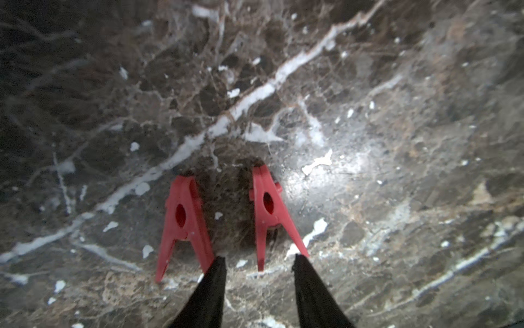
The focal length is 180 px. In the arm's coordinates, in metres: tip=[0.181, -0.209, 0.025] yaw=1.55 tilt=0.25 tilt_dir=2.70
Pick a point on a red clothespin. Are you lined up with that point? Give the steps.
Red clothespin: pixel (271, 214)
Where the gripper would land: (256, 258)
Gap right in the image ≈ 0.007 m
Gap up in the image ≈ 0.025 m
Image right, in the arm's axes = (cos(yaw), sin(yaw)) = (cos(1.55), sin(1.55)) = (0.021, 1.000)
Image up, in the arm's axes = (-sin(yaw), cos(yaw)) = (-1.000, 0.021)
Move = gap right · image right + gap up · image up = 0.007 · (0.021, 1.000) + 0.025 · (-1.000, 0.021) = (-0.025, 0.008) m
Goal = tip + move = (0.181, -0.209) + (-0.025, 0.008) = (0.156, -0.201) m
Length of the move = √((-0.025)² + 0.008²) = 0.026 m
Lined up (within 0.02 m)? 0.026 ≥ 0.02, so no
